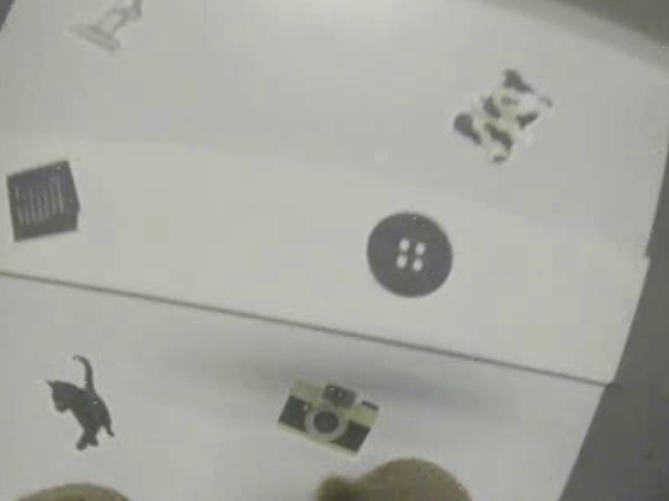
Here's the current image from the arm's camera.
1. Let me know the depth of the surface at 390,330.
About 0.228 m
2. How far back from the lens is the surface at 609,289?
About 0.230 m
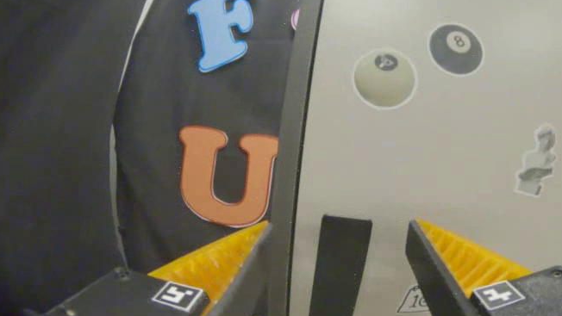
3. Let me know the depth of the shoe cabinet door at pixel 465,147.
About 0.168 m
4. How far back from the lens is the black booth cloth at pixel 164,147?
About 0.940 m
